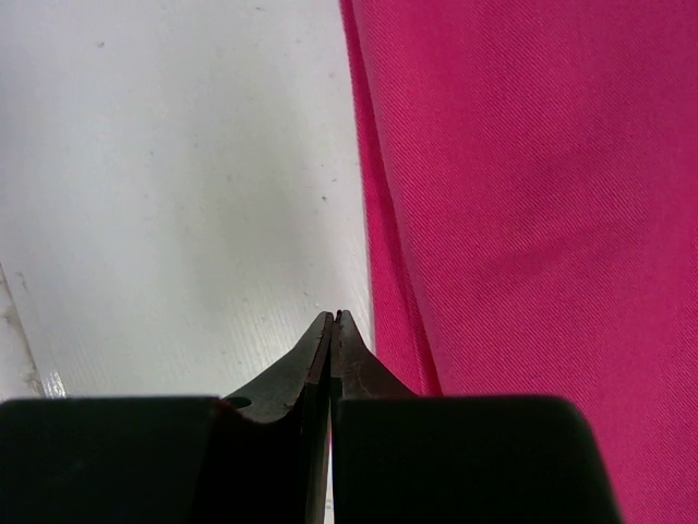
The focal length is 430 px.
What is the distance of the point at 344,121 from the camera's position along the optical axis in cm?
23.0

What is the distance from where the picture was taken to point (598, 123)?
0.199 meters

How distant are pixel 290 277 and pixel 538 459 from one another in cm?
21.6

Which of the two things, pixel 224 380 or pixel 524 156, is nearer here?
pixel 524 156

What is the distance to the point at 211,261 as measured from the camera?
0.815 ft

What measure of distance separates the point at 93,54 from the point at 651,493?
38.0cm

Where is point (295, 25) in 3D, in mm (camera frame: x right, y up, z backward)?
(-30, 129, -231)

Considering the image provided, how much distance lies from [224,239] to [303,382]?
176mm

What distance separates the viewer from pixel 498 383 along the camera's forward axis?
209 mm

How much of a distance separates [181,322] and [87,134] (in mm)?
127

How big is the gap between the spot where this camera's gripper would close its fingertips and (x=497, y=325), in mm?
98

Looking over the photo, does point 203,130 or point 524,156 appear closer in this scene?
point 524,156

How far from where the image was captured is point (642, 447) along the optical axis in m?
0.202

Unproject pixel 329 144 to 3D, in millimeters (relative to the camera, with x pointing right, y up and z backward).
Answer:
(-11, 65, -232)

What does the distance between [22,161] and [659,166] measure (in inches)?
13.97

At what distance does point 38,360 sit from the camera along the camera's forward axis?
0.899 ft

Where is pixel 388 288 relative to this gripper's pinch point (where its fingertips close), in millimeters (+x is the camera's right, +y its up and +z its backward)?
(25, 7, -77)

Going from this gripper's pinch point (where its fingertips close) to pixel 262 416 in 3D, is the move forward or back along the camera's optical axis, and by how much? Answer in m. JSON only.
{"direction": "back", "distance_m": 0.110}

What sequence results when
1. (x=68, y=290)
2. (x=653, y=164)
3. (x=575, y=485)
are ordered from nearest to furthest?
(x=575, y=485) → (x=653, y=164) → (x=68, y=290)

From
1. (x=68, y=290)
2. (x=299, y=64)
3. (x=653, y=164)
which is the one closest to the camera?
(x=653, y=164)

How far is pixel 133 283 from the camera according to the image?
25.8 cm

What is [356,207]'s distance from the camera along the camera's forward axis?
0.761 feet

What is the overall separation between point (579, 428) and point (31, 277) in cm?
32.5

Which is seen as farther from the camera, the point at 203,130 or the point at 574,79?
the point at 203,130

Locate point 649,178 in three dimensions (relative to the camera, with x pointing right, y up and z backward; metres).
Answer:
(0.138, 0.040, -0.197)

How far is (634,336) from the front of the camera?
20.2 cm

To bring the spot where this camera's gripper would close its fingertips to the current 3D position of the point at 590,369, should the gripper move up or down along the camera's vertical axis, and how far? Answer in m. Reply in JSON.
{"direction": "down", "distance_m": 0.030}
